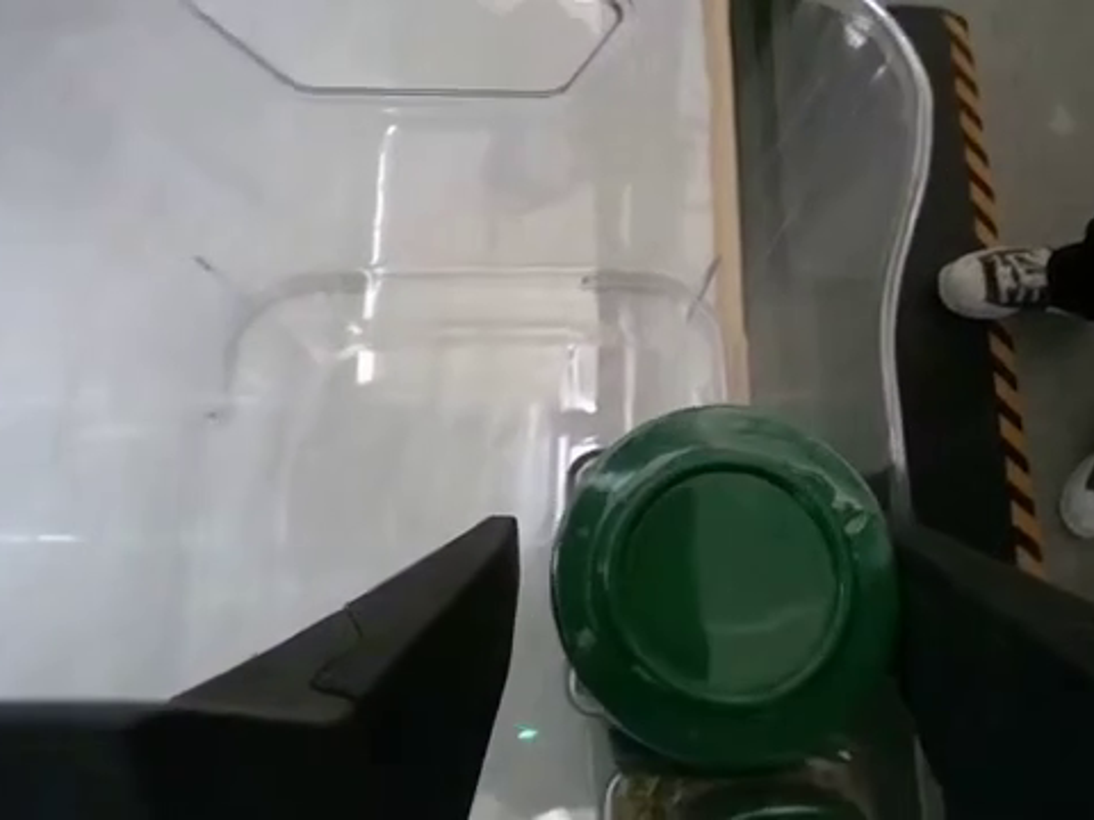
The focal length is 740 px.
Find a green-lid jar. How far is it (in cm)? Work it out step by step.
Location: (725, 572)
Edges: (723, 406), (723, 768)
Apparent size = 768 - 406 = 362 px
Physical size ≈ 4.5 cm
Distance = focal length · physical size / apparent size = 740 · 4.5 / 362 = 9.2 cm
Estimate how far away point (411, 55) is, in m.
0.23
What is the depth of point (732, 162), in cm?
23.3
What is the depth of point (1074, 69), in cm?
127.9
